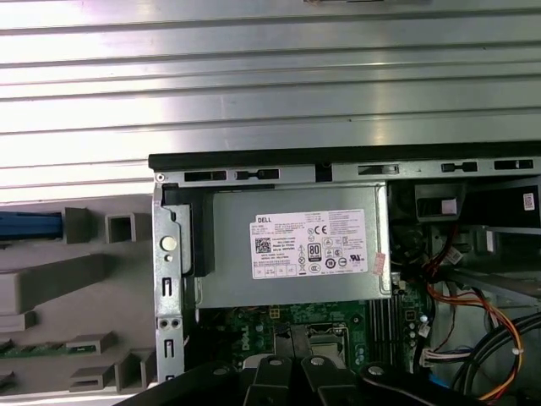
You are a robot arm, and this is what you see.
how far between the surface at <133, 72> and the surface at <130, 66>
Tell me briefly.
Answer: Around 8 millimeters, point to point.
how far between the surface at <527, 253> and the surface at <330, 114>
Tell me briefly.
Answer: Around 269 millimeters, point to point.
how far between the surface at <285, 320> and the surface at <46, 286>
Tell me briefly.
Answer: Around 224 millimeters, point to point.
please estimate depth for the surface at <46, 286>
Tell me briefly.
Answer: 265 millimeters.
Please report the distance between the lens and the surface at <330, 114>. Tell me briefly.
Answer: I'd estimate 389 millimeters.
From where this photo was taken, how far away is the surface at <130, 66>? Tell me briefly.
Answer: Roughly 386 millimeters.
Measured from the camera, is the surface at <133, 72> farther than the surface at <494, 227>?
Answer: Yes
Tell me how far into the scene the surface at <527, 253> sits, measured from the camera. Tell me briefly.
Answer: Somewhere near 369 millimeters.
